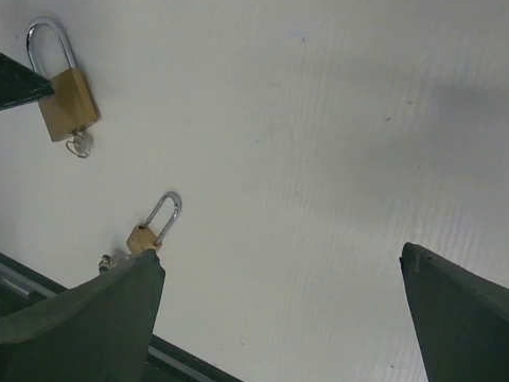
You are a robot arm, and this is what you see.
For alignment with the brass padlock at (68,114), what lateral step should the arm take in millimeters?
Close to 199 millimetres left.
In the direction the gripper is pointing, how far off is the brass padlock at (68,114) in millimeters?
Estimated 224 millimetres.
